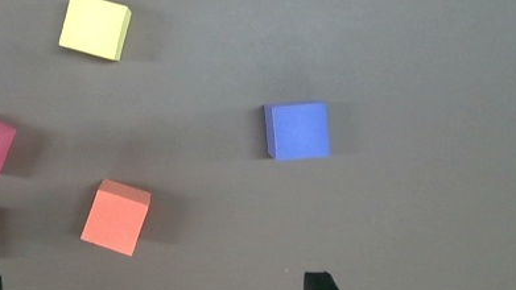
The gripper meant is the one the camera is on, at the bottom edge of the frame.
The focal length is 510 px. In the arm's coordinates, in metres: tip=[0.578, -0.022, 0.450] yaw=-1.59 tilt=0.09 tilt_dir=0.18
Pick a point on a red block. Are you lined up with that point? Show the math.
Red block: pixel (122, 206)
Spot straight below the gripper: (182, 136)
Offset right in the image ≈ -0.068 m
Offset up in the image ≈ -0.070 m
Image right, in the arm's axes = (cos(yaw), sin(yaw)) = (cos(-1.59), sin(-1.59)) = (-0.019, -1.000)
Image up, in the arm's axes = (-sin(yaw), cos(yaw)) = (1.000, -0.019)
Move = offset right × image right + offset up × image up = -0.068 × (-0.019, -1.000) + (-0.070) × (1.000, -0.019) = (-0.069, 0.069) m
New position = tip + move = (0.578, -0.022) + (-0.069, 0.069) = (0.509, 0.047) m
Distance to move = √((-0.069)² + 0.069²) = 0.098 m
Lined up (within 0.02 m)? 0.098 ≥ 0.02, so no
